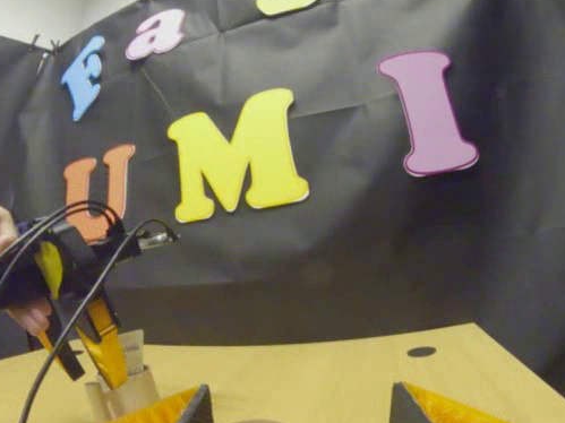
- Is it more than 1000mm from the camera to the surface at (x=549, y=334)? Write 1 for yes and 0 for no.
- 0
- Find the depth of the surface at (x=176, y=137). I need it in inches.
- Approx. 37in
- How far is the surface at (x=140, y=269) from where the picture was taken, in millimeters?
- Approx. 904mm
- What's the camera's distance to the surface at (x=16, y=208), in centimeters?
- Approx. 126cm
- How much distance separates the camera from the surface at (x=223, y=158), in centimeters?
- Approx. 87cm
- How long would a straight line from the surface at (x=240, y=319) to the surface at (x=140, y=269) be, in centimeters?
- Approx. 32cm
